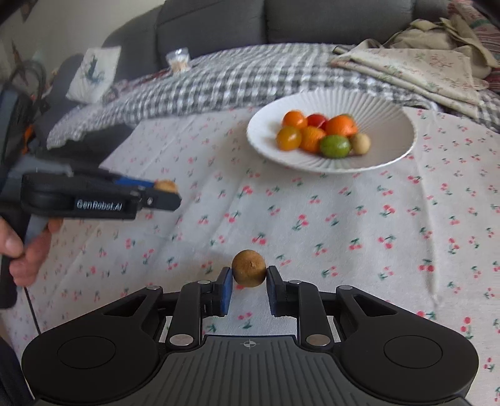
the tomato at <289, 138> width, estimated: 3.0 cm
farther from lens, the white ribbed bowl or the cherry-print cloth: the white ribbed bowl
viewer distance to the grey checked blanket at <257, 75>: 41.4 cm
